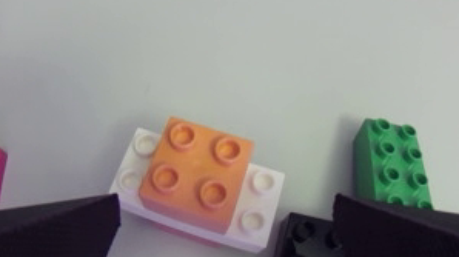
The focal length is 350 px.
After turning the image 90 degrees clockwise, is the green brick at pixel <390, 174> above or below the orange brick at pixel <199, 166>?
Answer:
below
If the orange brick at pixel <199, 166> and the green brick at pixel <390, 174> swapped places, would the orange brick at pixel <199, 166> end up farther right in the picture?
Answer:
yes
